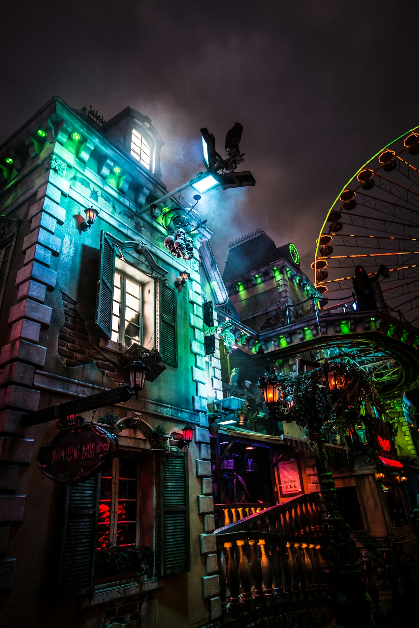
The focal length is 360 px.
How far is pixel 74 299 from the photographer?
23.2 ft

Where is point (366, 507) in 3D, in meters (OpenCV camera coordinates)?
(6.99, 8.58, 15.94)

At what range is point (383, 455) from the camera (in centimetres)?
1936

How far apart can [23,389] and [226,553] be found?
5830mm

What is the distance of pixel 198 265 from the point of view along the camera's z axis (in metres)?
11.6

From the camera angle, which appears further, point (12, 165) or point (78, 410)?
point (12, 165)

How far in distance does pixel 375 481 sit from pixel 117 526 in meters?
13.8

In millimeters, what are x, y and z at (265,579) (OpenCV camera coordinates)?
(1288, 6120, 8273)

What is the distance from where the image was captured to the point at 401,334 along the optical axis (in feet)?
52.9

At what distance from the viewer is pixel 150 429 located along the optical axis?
7.39m

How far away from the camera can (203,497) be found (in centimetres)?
804

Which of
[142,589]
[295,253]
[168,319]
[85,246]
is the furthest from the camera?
[295,253]

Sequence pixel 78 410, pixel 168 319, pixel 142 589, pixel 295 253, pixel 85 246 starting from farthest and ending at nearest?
pixel 295 253
pixel 168 319
pixel 85 246
pixel 142 589
pixel 78 410

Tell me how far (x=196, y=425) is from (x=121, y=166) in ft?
22.2

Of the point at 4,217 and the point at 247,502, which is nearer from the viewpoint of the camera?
the point at 4,217

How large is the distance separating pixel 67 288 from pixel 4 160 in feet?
14.1

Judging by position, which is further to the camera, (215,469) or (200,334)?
(215,469)

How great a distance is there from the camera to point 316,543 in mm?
10109

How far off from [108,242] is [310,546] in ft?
31.7

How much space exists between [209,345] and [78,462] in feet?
20.1

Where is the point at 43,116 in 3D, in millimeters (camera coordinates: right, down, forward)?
(-3668, -4364, 7941)

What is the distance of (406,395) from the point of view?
3139 centimetres

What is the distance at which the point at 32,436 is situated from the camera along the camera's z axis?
548 centimetres
